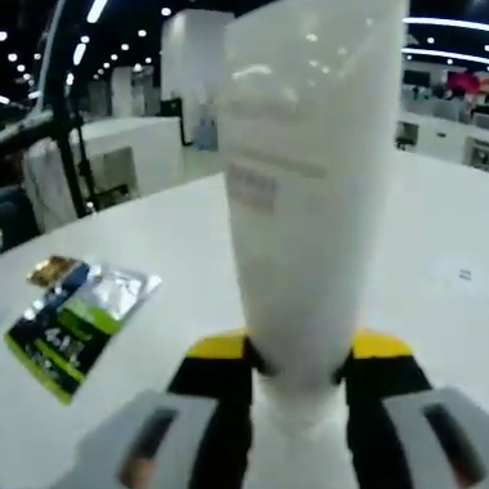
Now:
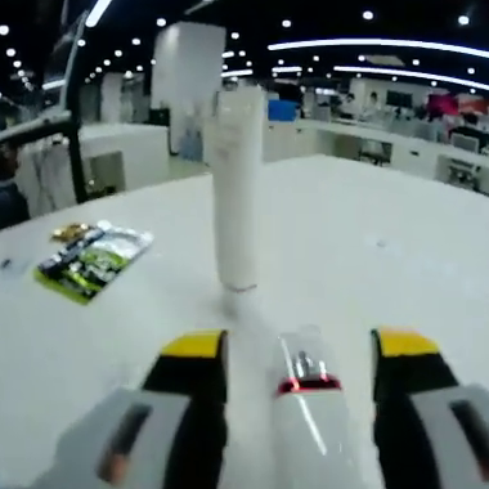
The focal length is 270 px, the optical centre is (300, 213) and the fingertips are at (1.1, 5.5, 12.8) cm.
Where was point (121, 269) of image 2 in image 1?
[111, 335]
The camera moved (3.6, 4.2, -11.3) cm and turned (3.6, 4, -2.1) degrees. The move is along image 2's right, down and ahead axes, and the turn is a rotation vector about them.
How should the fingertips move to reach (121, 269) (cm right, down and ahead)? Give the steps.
Match in image 1: (111, 335)
Lens distortion: too large to triangulate
Estimated depth: about 25.7 cm
Right of the camera: about -20.6 cm
Down from the camera: about 6.5 cm
Offset = (right, down, depth) - fingertips = (-20.6, 6.5, 25.7) - (1.1, 5.5, 12.8) = (-21.7, 1.0, 12.9) cm
Would the fingertips close on that exact spot? no
